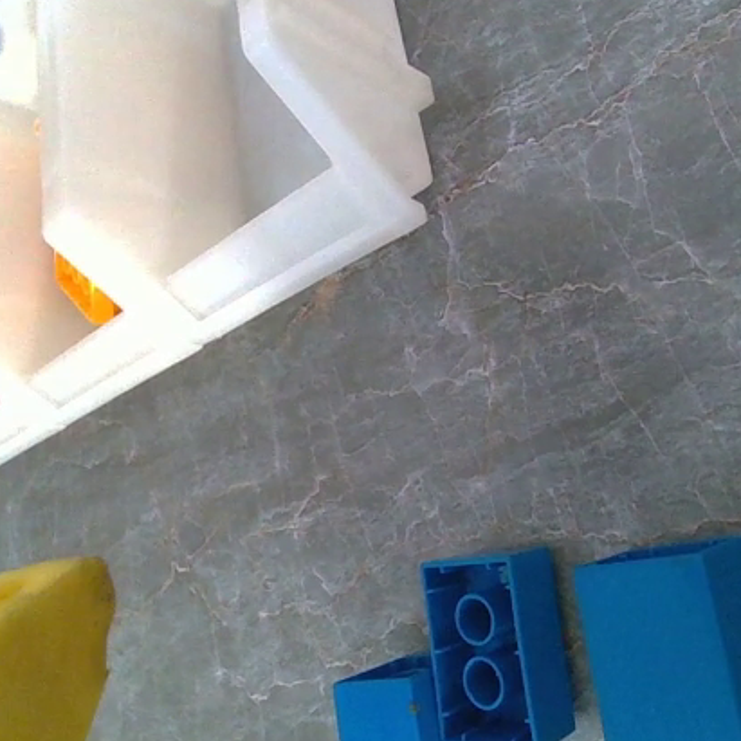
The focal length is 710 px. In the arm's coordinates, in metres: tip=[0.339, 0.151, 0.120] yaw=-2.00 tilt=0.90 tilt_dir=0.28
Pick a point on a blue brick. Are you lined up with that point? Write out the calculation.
Blue brick: at (384, 707)
Where the gripper would land, going straight down: (699, 538)
Gap right in the picture ≈ -0.087 m
Gap up in the picture ≈ -0.050 m
Picture right, in the arm's axes = (cos(yaw), sin(yaw)) = (cos(-2.00), sin(-2.00)) = (-0.416, -0.909)
Picture up, in the arm's axes = (-sin(yaw), cos(yaw)) = (0.909, -0.416)
Move = gap right × picture right + gap up × picture up = -0.087 × (-0.416, -0.909) + (-0.050) × (0.909, -0.416) = (-0.009, 0.100) m
Target = tip + move = (0.339, 0.151) + (-0.009, 0.100) = (0.330, 0.251) m
Distance to move = √((-0.009)² + 0.100²) = 0.100 m
Lined up (within 0.02 m)? 0.100 ≥ 0.02, so no
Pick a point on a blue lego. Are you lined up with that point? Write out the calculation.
Blue lego: at (682, 648)
Where the gripper would land, going straight down: (699, 538)
Gap right in the picture ≈ -0.003 m
Gap up in the picture ≈ -0.021 m
Picture right, in the arm's axes = (cos(yaw), sin(yaw)) = (cos(-2.00), sin(-2.00)) = (-0.416, -0.909)
Picture up, in the arm's axes = (-sin(yaw), cos(yaw)) = (0.909, -0.416)
Move = gap right × picture right + gap up × picture up = -0.003 × (-0.416, -0.909) + (-0.021) × (0.909, -0.416) = (-0.018, 0.011) m
Target = tip + move = (0.339, 0.151) + (-0.018, 0.011) = (0.321, 0.162) m
Distance to move = √((-0.018)² + 0.011²) = 0.021 m
Lined up (within 0.02 m)? 0.021 ≥ 0.02, so no
